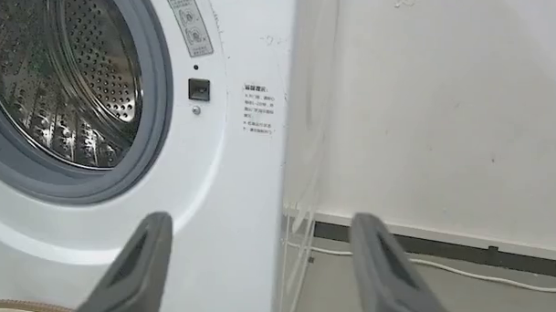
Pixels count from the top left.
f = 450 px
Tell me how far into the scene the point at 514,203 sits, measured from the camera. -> 96.2 cm
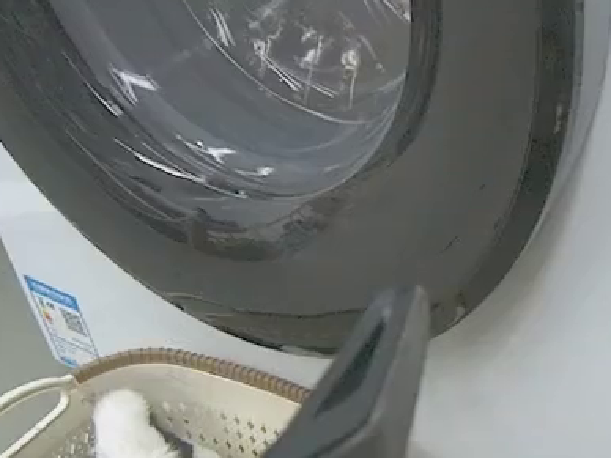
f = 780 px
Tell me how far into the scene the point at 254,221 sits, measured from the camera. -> 51.1 cm
